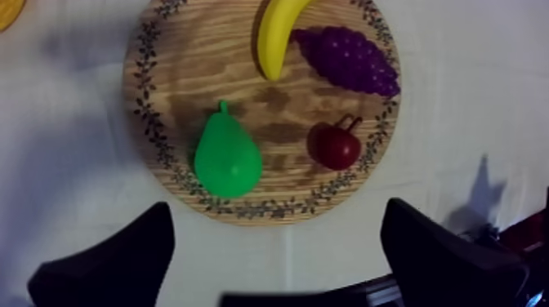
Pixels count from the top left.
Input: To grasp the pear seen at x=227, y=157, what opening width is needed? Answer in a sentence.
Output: The width of the pear seen at x=227, y=157 is 6.8 centimeters.
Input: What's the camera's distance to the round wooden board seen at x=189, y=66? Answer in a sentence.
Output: The camera is separated from the round wooden board seen at x=189, y=66 by 32.4 centimeters.
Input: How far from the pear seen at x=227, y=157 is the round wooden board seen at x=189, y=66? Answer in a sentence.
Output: The Euclidean distance from the round wooden board seen at x=189, y=66 to the pear seen at x=227, y=157 measures 11.0 centimeters.
